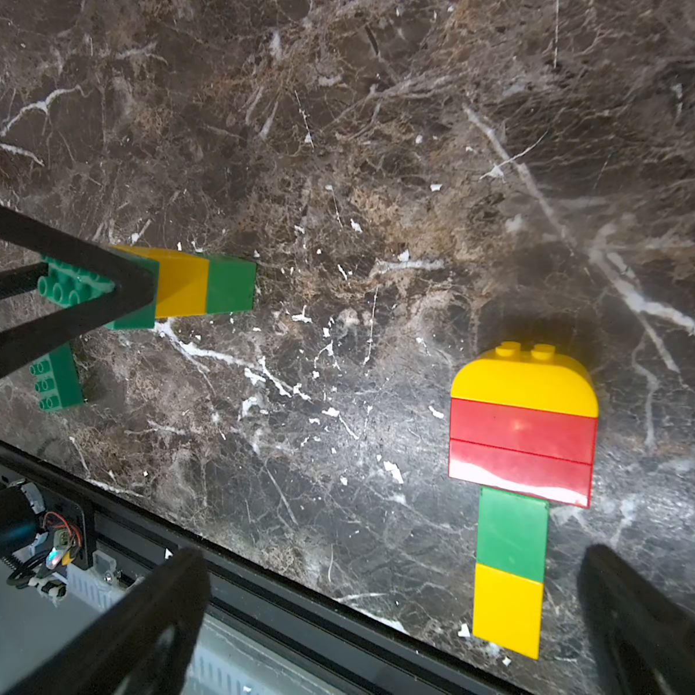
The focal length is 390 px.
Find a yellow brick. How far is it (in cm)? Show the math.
Position in the image: (506, 608)
Endpoints: (504, 648), (509, 573)
Size in pixels = √((509 − 504)² + (648 − 573)²) = 75 px
Real size ≈ 3.8 cm
Distance from the camera = focal length × real size / size in pixels = 390 × 3.8 / 75 = 19.8 cm
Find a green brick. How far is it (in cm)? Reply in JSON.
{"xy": [511, 532], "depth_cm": 18.4}
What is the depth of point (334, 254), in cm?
24.2
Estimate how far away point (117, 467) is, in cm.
37.1
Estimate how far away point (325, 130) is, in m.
0.234
